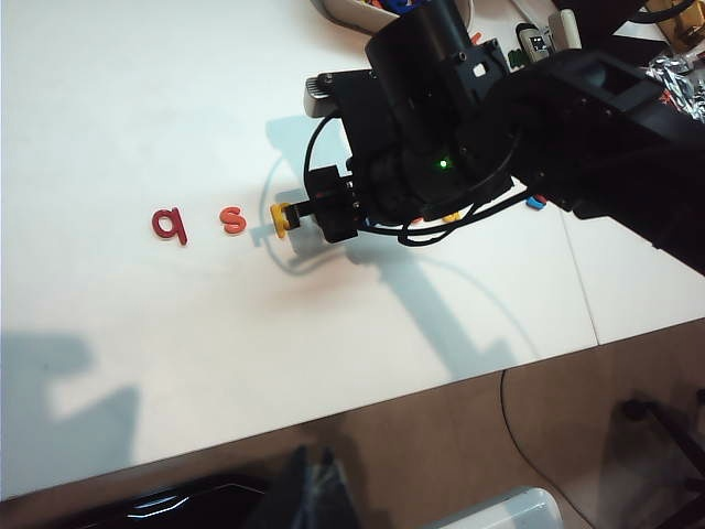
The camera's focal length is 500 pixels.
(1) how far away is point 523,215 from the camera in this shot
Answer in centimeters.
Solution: Around 60.9 centimeters
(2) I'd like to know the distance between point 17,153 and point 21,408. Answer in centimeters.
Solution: Around 19.2 centimeters
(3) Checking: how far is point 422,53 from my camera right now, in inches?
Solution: Around 11.2 inches
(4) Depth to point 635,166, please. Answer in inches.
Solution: Around 8.7 inches
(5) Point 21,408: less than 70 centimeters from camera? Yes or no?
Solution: Yes
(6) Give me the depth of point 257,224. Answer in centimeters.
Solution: Around 45.8 centimeters
